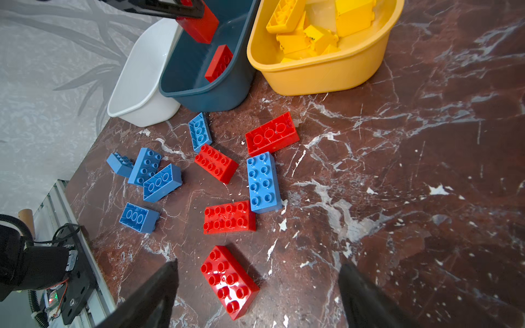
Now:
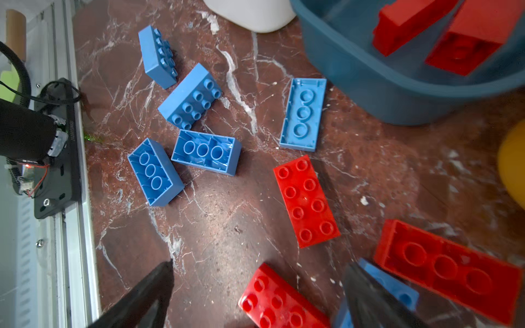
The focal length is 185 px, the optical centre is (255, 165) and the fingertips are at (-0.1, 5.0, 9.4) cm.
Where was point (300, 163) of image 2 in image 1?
[202, 147]
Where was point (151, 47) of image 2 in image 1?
[115, 160]
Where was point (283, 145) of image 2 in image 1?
[196, 150]
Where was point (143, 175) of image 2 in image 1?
[131, 222]
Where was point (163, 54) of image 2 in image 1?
[124, 160]
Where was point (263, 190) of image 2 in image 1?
[200, 178]
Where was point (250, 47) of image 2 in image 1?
[168, 128]
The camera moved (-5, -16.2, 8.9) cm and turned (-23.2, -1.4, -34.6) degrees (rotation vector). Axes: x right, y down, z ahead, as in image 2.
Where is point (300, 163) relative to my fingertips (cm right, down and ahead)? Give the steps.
Same point in image 1: (202, 147)
Lens distortion: small
Without the rotation = (202, 147) rotated by (23.2, 1.4, 34.6) degrees = (246, 37)
Disparity in y = 37 - 163 = -126 px
Pixels from centre = 37 - 165 = -128 px
Depth = (focal length * move down - pixels from centre * move ahead) / disparity = (185 * (-16.2) - (-128) * 8.9) / (-126) = (-2997 - (-1139.2)) / (-126) = -1857.8 / (-126) = 14.7 cm
Right of the camera = (x - centre x) * depth / focal length = (300 - 255) * 14.7 / 185 = 3.6 cm
Down from the camera = (y - centre y) * depth / focal length = (163 - 165) * 14.7 / 185 = -0.2 cm
From the fingertips = (right, down, depth) - fingertips = (3.6, -0.2, 14.7) - (-0.1, 5.0, 9.4) = (3.7, -5.2, 5.3) cm
Is that point where the fingertips would close? no
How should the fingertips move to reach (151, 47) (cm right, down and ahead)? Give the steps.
Same point in image 1: (115, 160)
Lens distortion: small, but non-square pixels can throw off triangulation
Estimated depth ≈ 21.8 cm
Right of the camera ≈ -12.2 cm
Down from the camera ≈ -13.0 cm
From the fingertips = (right, down, depth) - fingertips = (-12.2, -13.0, 21.8) - (-0.1, 5.0, 9.4) = (-12.1, -18.0, 12.4) cm
Is that point where the fingertips would close? no
